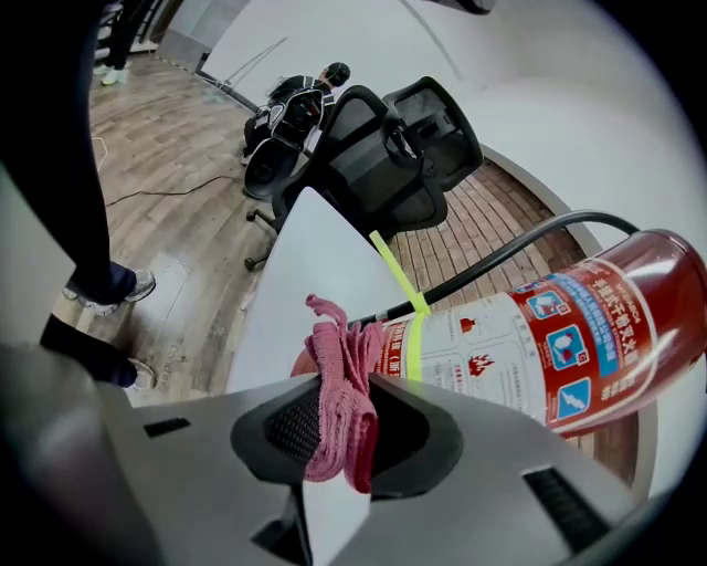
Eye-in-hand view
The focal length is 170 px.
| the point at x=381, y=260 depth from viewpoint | 51.9 centimeters. |
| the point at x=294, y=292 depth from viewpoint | 23.1 centimeters. |
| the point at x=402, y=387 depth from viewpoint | 8.0 centimeters. |
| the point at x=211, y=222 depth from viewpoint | 77.0 centimeters. |
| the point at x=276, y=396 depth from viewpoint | 6.7 centimeters. |
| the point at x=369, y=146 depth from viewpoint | 41.7 centimeters. |
